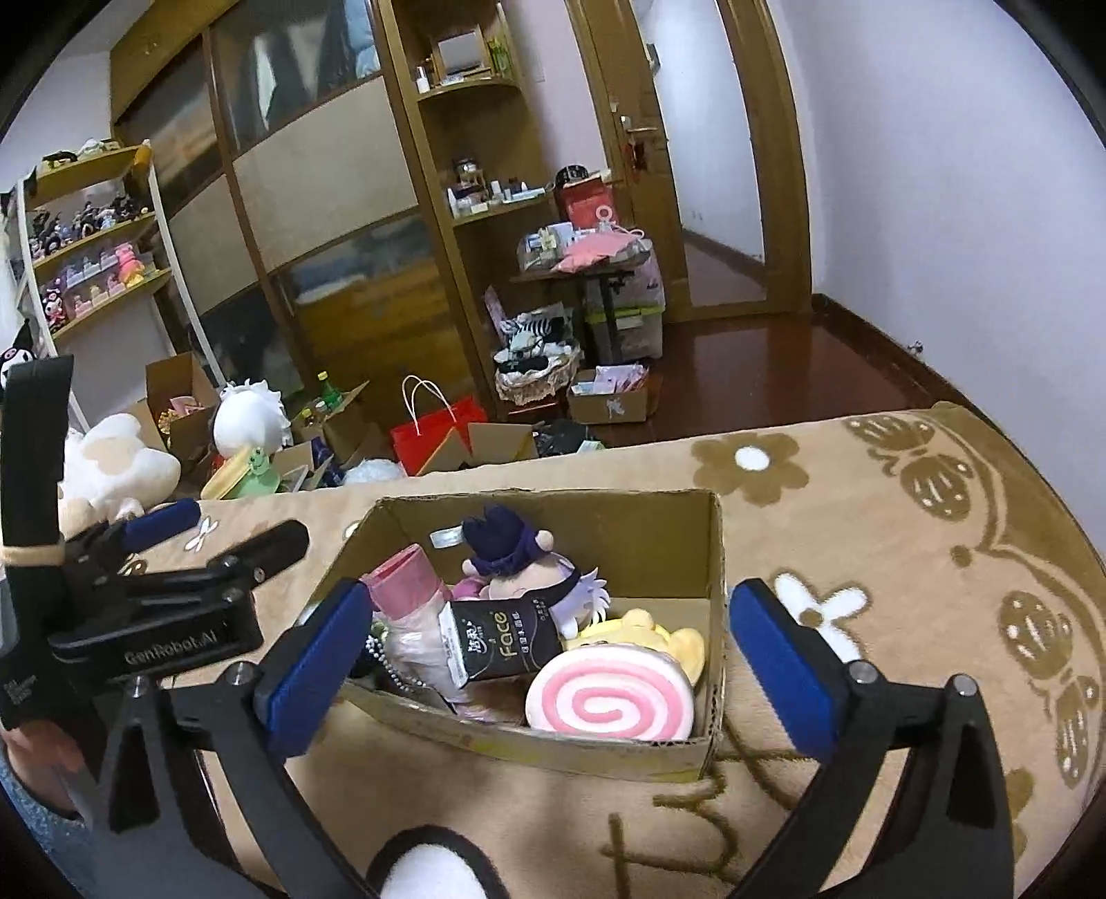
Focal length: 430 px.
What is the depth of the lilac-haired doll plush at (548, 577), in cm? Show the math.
Actual size: about 9.7 cm
Edges: (472, 549), (609, 601)
Size in the image = sqrt((609 - 472)^2 + (601 - 549)^2) = 147 px
Distance from the camera = focal length * actual size / size in the image = 430 * 9.7 / 147 = 28.4 cm
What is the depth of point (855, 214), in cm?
119.7
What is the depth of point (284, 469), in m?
0.967
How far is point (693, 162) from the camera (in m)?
1.467
